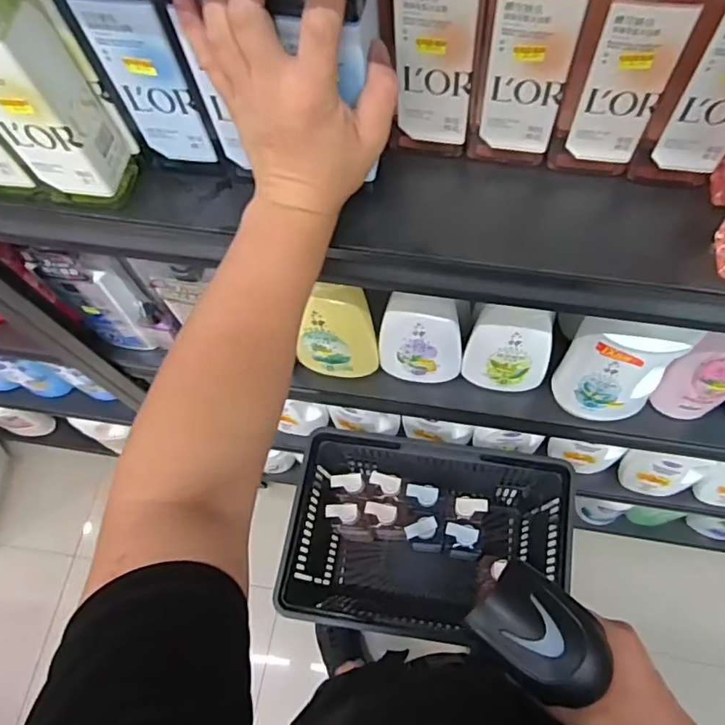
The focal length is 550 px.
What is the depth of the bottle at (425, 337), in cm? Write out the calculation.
Edge pixels: (421, 295), (421, 384)
Physical size ≈ 11.2 cm
Size in the image = 384 - 295 = 89 px
Distance = focal length · physical size / size in the image = 550 · 11.2 / 89 = 69.2 cm
